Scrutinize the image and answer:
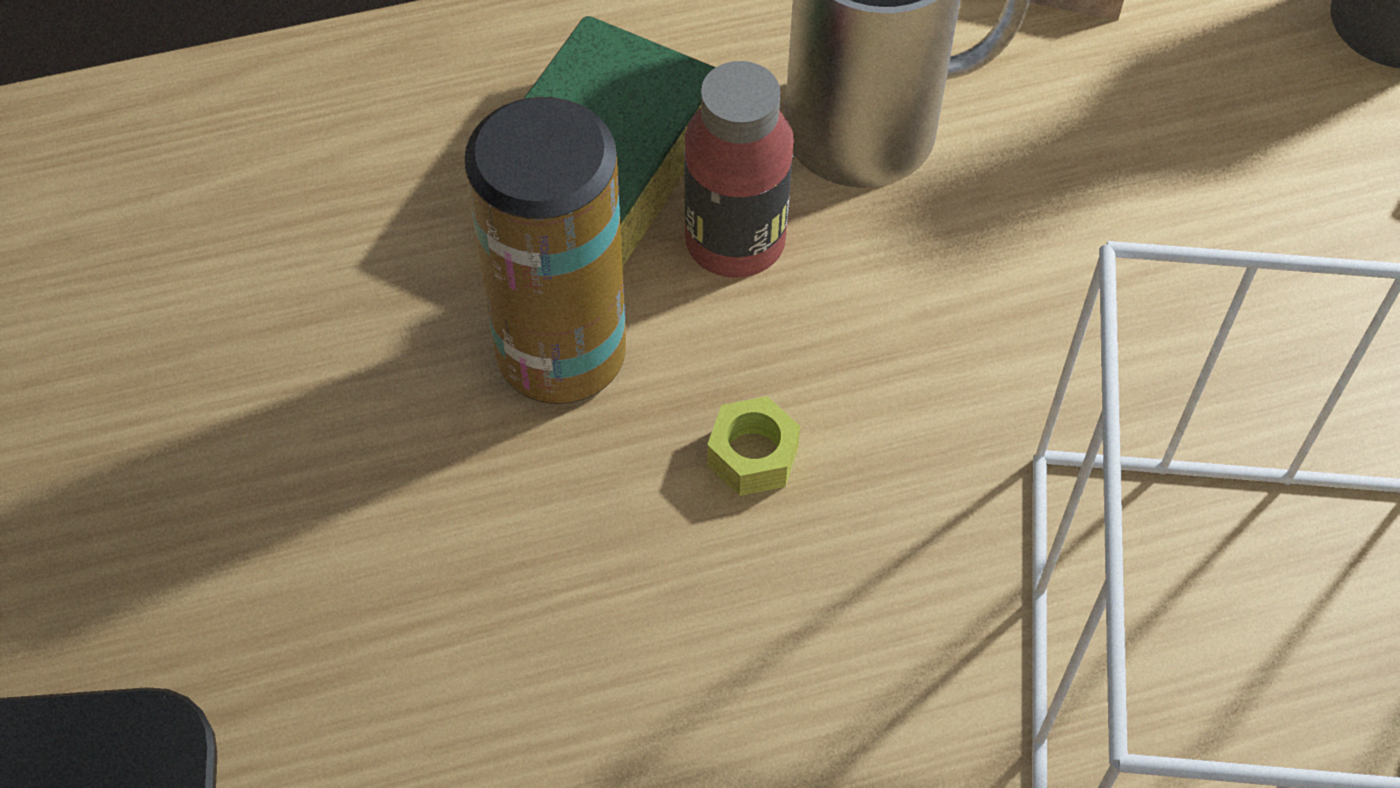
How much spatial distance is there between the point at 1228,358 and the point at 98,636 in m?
0.457

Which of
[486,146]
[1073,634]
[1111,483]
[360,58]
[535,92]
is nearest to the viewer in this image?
[1111,483]

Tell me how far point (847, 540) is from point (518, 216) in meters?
0.186

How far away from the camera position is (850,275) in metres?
0.806

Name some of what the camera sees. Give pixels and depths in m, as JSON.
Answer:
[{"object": "nut", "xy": [753, 422], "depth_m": 0.760}]

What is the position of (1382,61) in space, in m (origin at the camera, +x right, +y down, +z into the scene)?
(0.306, -0.149, 0.864)

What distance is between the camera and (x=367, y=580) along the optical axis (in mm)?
733

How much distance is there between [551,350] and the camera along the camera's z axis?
0.734 m

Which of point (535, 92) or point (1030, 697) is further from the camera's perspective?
point (535, 92)

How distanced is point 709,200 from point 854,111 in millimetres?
74

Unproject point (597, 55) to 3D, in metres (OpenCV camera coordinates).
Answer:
(-0.043, -0.143, 0.818)

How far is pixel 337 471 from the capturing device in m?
0.757

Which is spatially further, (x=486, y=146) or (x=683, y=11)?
(x=683, y=11)

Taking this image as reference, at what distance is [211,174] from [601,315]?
0.694 ft

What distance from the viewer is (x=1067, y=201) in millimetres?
826

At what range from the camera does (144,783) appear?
0.682 m

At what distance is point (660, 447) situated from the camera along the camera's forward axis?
2.506 feet

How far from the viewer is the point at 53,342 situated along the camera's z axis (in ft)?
2.582
